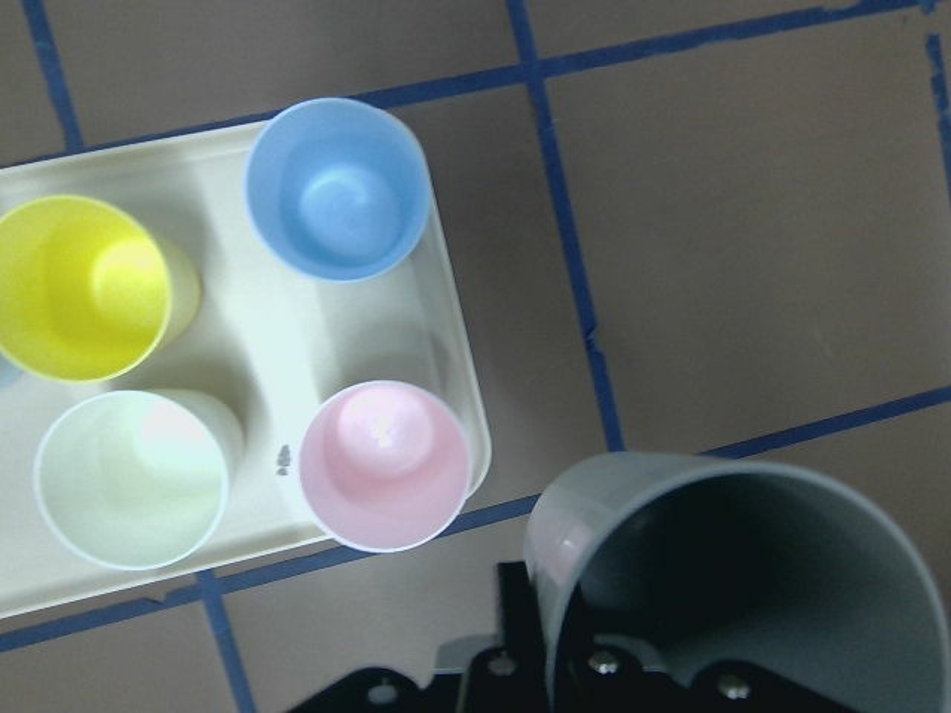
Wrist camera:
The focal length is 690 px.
> How much is the width of the pink cup at 384,464?
approx. 81 millimetres
> Estimate depth: the pink cup at 384,464.
approx. 359 millimetres
